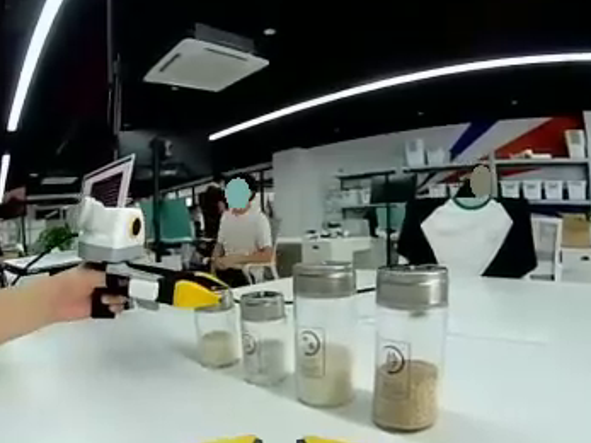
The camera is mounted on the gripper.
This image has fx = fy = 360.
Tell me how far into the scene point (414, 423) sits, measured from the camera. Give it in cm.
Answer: I'd estimate 22.4 cm.
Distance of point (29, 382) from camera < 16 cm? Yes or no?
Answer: No.
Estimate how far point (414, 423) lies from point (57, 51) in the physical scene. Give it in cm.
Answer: Roughly 377.7 cm in a straight line.
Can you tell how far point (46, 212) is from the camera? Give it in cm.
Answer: Point (46, 212) sits about 486.2 cm away.
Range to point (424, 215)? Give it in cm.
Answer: The camera is 120.7 cm from point (424, 215).
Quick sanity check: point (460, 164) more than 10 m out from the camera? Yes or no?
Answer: No.
